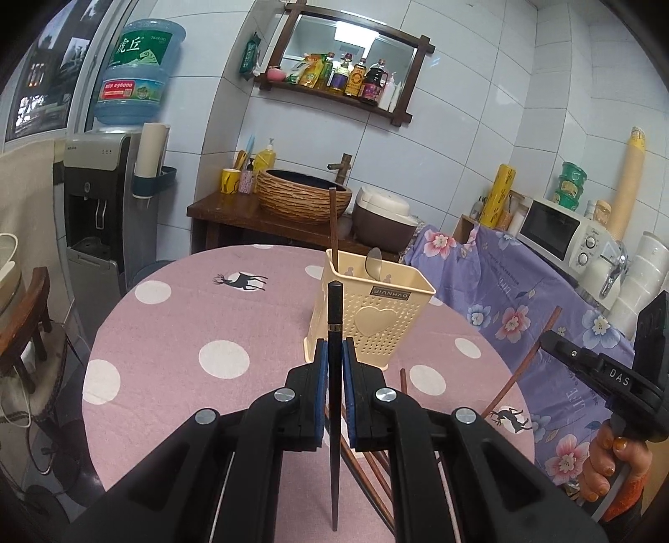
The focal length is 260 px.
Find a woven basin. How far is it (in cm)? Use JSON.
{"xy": [296, 196], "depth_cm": 82.7}
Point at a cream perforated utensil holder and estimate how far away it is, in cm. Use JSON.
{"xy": [379, 312], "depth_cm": 31.4}
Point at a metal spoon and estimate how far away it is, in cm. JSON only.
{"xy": [372, 262], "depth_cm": 33.9}
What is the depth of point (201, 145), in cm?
72.5
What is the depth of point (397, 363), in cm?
40.6
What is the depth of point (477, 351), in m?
0.504
